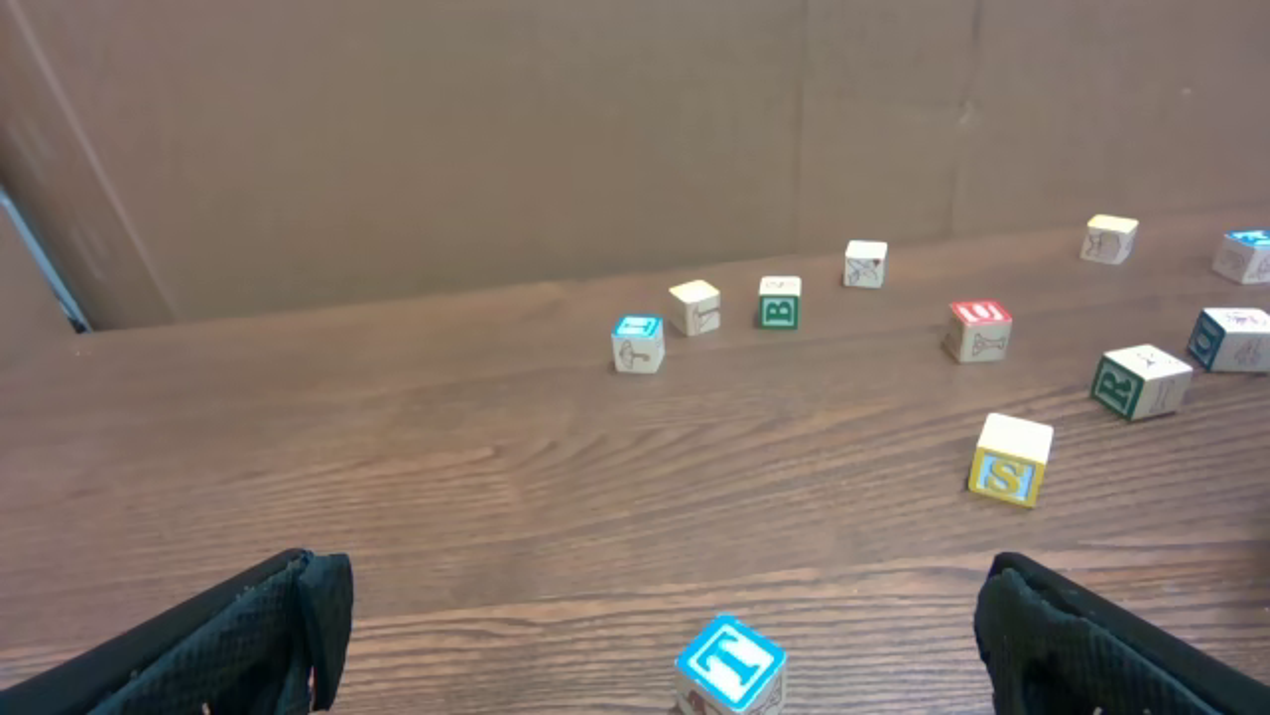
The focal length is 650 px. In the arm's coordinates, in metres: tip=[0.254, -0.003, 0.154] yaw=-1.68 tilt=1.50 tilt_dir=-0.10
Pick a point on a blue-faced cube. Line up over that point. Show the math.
Blue-faced cube: pixel (729, 684)
Where the gripper would land: below the picture
Gap right in the picture ≈ 0.021 m
Gap up in the picture ≈ 0.071 m
Picture right, in the arm's axes = (cos(yaw), sin(yaw)) = (cos(-1.68), sin(-1.68)) = (-0.109, -0.994)
Picture up, in the arm's axes = (-sin(yaw), cos(yaw)) = (0.994, -0.109)
Move = gap right × picture right + gap up × picture up = 0.021 × (-0.109, -0.994) + 0.071 × (0.994, -0.109) = (0.068, -0.029) m
Goal = tip + move = (0.254, -0.003) + (0.068, -0.029) = (0.322, -0.032) m
Length of the move = √(0.068² + (-0.029)²) = 0.074 m
Lined up to begin with (within 0.02 m)? 0.074 ≥ 0.02, so no
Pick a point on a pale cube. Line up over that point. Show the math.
Pale cube: pixel (977, 336)
Where the gripper would land: below the picture
Gap right in the picture ≈ 0.213 m
Gap up in the picture ≈ 0.309 m
Picture right, in the arm's axes = (cos(yaw), sin(yaw)) = (cos(-1.68), sin(-1.68)) = (-0.109, -0.994)
Picture up, in the arm's axes = (-sin(yaw), cos(yaw)) = (0.994, -0.109)
Move = gap right × picture right + gap up × picture up = 0.213 × (-0.109, -0.994) + 0.309 × (0.994, -0.109) = (0.284, -0.245) m
Goal = tip + move = (0.254, -0.003) + (0.284, -0.245) = (0.538, -0.248) m
Length of the move = √(0.284² + (-0.245)²) = 0.375 m
Lined up to begin with (within 0.02 m)? 0.375 ≥ 0.02, so no
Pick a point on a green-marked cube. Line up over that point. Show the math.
Green-marked cube: pixel (778, 286)
Where the gripper would land: below the picture
Gap right in the picture ≈ 0.096 m
Gap up in the picture ≈ 0.390 m
Picture right, in the arm's axes = (cos(yaw), sin(yaw)) = (cos(-1.68), sin(-1.68)) = (-0.109, -0.994)
Picture up, in the arm's axes = (-sin(yaw), cos(yaw)) = (0.994, -0.109)
Move = gap right × picture right + gap up × picture up = 0.096 × (-0.109, -0.994) + 0.390 × (0.994, -0.109) = (0.377, -0.138) m
Goal = tip + move = (0.254, -0.003) + (0.377, -0.138) = (0.631, -0.141) m
Length of the move = √(0.377² + (-0.138)²) = 0.401 m
Lined up to begin with (within 0.02 m)? 0.401 ≥ 0.02, so no
